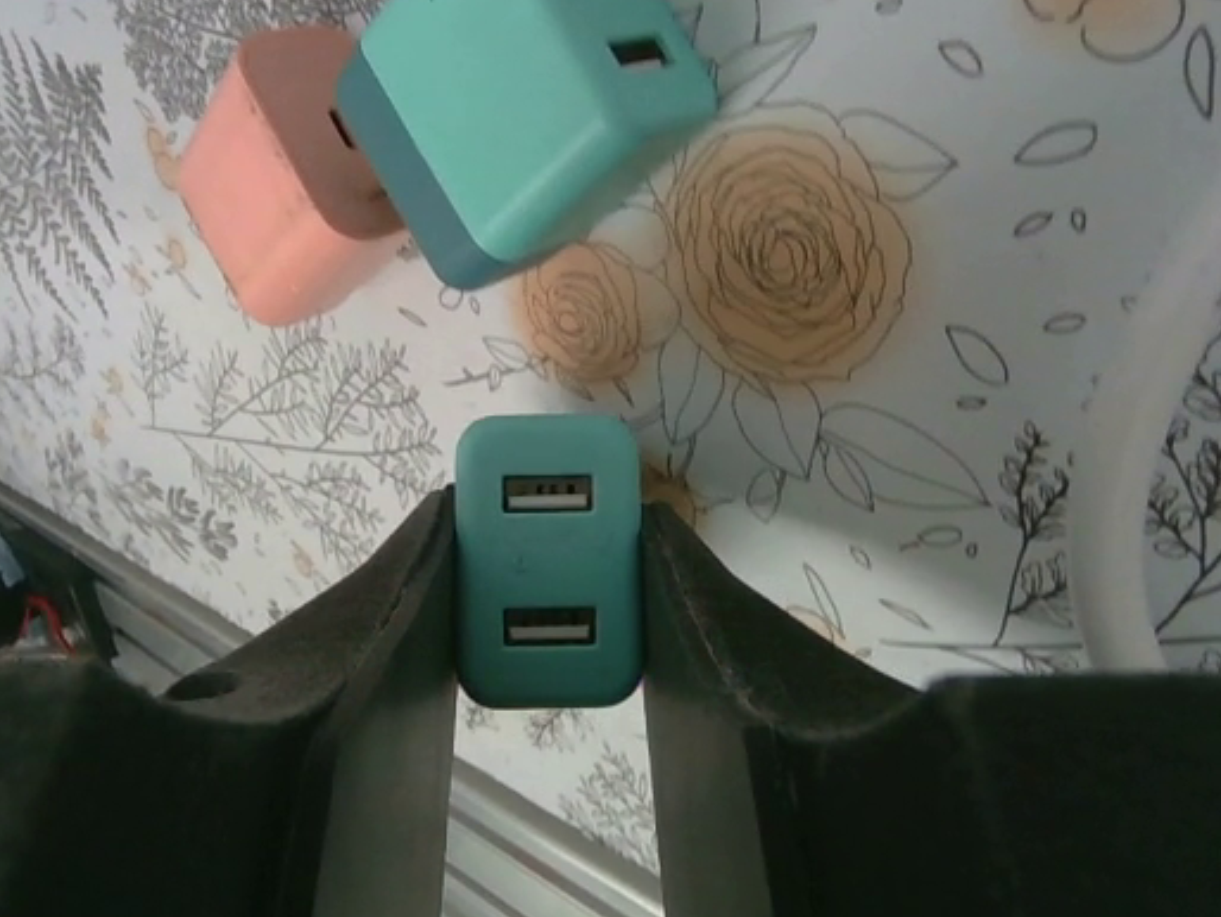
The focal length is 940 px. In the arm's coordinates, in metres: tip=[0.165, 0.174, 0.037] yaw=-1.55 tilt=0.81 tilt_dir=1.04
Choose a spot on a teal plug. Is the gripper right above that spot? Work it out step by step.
Teal plug: at (545, 597)
Going straight down, the gripper lands at: (653, 456)
Gap right in the image ≈ 0.016 m (as if seen from straight overhead; perspective puts the point's pixel left of the landing spot)
Gap up in the image ≈ 0.004 m
Image right, in the arm's axes = (cos(yaw), sin(yaw)) = (cos(-1.55), sin(-1.55)) = (0.021, -1.000)
Image up, in the arm's axes = (-sin(yaw), cos(yaw)) = (1.000, 0.021)
Move = gap right × image right + gap up × image up = 0.016 × (0.021, -1.000) + 0.004 × (1.000, 0.021) = (0.004, -0.016) m
Target = tip + move = (0.165, 0.174) + (0.004, -0.016) = (0.169, 0.158) m
Length of the move = √(0.004² + (-0.016)²) = 0.016 m
Lined up (within 0.02 m)? 0.016 < 0.02, so yes
